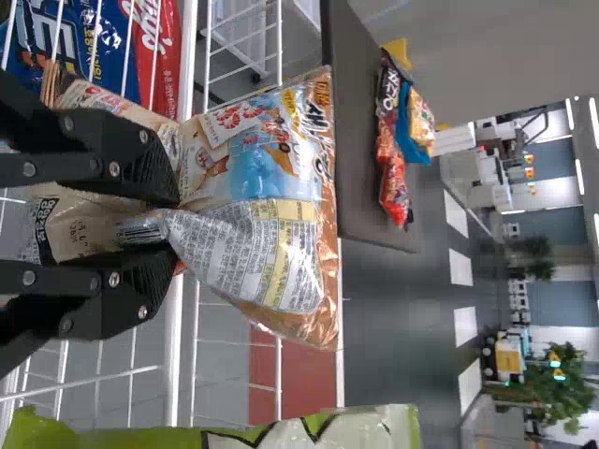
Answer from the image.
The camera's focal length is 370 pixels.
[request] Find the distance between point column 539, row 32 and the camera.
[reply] 1.37 meters
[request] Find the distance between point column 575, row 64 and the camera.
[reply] 1.53 meters
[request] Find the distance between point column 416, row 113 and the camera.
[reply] 1.32 meters
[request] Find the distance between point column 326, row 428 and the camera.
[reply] 0.20 meters
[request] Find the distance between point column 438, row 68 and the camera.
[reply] 1.60 meters
